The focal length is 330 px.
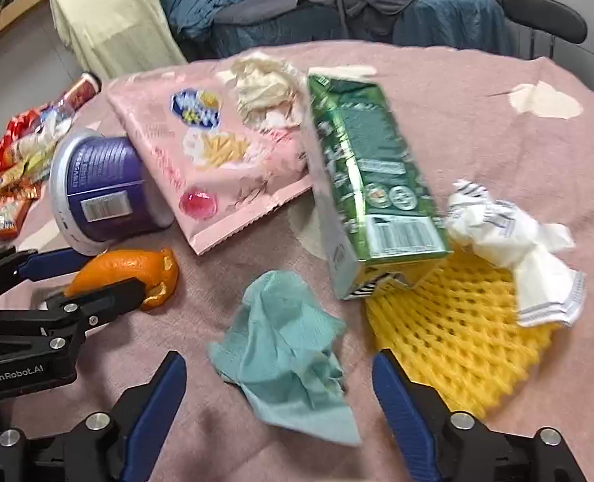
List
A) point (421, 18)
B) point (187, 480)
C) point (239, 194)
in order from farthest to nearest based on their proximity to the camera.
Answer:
point (421, 18)
point (239, 194)
point (187, 480)

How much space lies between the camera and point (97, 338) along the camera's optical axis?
0.15m

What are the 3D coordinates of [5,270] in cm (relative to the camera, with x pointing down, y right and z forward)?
(1.3, -17.8, 14.3)

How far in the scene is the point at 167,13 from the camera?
1.56m

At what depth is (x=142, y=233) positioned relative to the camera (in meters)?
0.20

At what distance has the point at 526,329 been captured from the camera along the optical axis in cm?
10.9

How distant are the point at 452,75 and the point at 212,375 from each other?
0.975 feet

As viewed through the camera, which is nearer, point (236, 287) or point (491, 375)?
point (491, 375)

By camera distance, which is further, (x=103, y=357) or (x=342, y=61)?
(x=342, y=61)

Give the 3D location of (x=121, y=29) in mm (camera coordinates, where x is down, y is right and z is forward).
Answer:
(-968, -746, 1089)

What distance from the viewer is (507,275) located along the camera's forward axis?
0.13m

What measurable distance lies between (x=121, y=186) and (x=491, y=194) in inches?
8.21

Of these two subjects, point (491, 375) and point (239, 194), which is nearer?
point (491, 375)

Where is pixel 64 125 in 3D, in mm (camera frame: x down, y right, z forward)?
(-297, -550, 615)

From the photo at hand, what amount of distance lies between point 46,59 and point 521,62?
218.2 centimetres

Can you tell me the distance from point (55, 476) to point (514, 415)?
16.8 centimetres

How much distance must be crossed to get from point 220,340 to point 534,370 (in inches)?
6.06

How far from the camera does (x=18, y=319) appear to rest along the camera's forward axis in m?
0.10

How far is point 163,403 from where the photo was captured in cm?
8.6

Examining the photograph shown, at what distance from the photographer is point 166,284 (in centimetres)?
17.0

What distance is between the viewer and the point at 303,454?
12.0 centimetres

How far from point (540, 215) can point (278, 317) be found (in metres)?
0.15

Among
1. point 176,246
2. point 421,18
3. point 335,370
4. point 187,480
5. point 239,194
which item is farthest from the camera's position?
point 421,18
